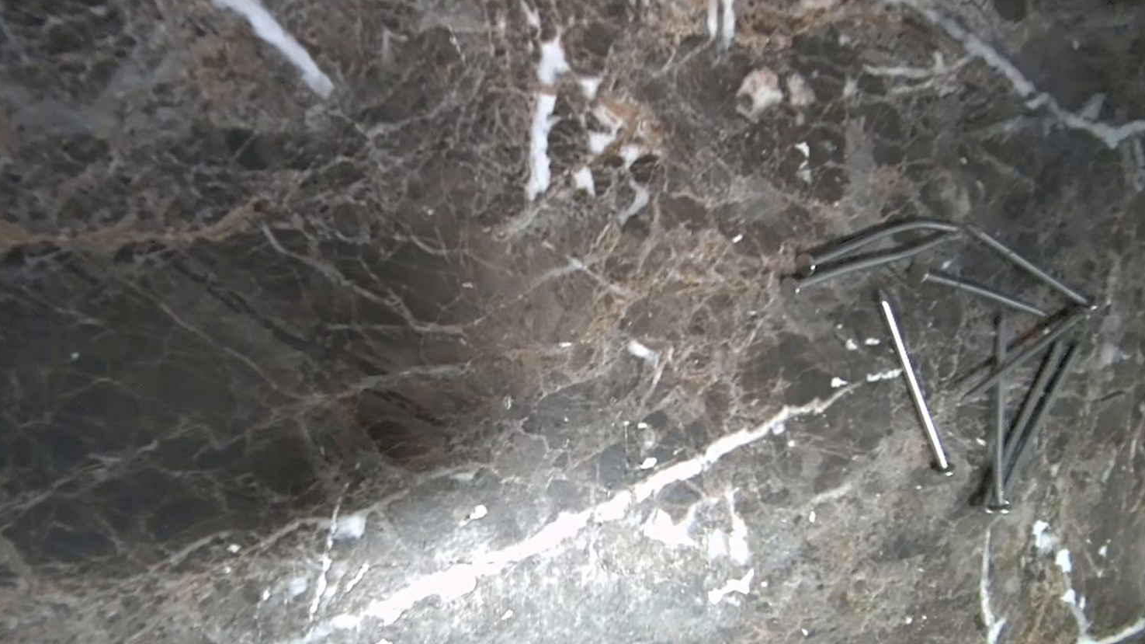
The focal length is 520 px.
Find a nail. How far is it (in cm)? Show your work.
Location: (926, 419)
Opposite edges: (878, 293), (946, 475)
Span in the image = sqrt((946 - 878)**2 + (475 - 293)**2) = 194 px
Physical span ~ 7.4 cm
Depth = focal length * physical span / span in the image = 520 * 7.4 / 194 = 19.8 cm
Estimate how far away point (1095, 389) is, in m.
0.228
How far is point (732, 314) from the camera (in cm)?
16.8
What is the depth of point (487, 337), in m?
0.145
